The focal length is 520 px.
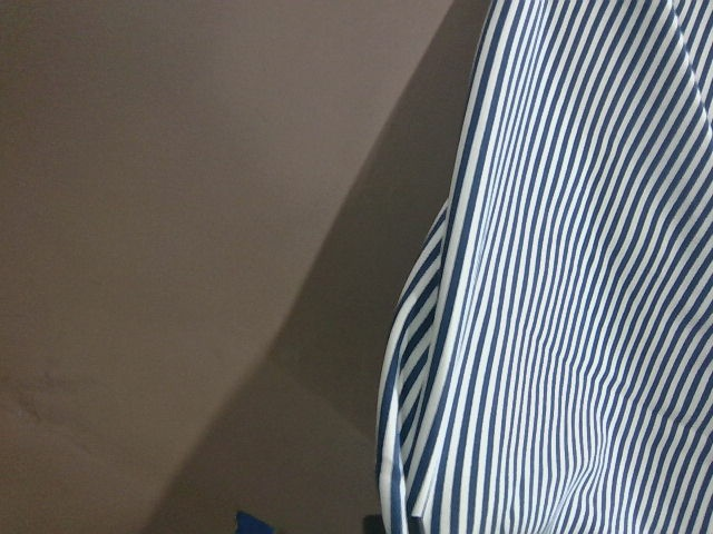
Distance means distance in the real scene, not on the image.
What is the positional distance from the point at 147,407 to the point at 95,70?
0.154 m

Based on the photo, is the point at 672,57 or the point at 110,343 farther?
the point at 672,57

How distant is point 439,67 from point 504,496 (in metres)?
0.197

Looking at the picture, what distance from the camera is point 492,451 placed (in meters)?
0.221

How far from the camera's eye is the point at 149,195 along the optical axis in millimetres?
234

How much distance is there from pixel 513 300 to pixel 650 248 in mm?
84

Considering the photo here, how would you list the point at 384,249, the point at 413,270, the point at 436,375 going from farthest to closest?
the point at 384,249 > the point at 413,270 > the point at 436,375

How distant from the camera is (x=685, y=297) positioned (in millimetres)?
264

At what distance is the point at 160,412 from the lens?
234 mm

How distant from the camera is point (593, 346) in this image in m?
0.258

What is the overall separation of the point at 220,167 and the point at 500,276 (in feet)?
0.455

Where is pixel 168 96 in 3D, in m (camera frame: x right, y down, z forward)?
(-0.086, -0.079, 0.236)

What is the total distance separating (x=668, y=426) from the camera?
0.863 ft

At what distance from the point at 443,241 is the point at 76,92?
177mm

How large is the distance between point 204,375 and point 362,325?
7.6 cm

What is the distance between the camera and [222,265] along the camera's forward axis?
23.8 centimetres

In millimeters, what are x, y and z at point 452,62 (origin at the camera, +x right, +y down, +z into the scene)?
(46, -100, 250)

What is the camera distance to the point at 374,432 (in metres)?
0.246

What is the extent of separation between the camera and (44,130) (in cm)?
22.9

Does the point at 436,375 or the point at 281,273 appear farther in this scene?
the point at 281,273

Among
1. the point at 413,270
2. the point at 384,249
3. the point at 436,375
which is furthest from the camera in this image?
the point at 384,249

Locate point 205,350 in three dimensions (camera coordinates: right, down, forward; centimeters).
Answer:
(-6.9, 3.7, 23.6)
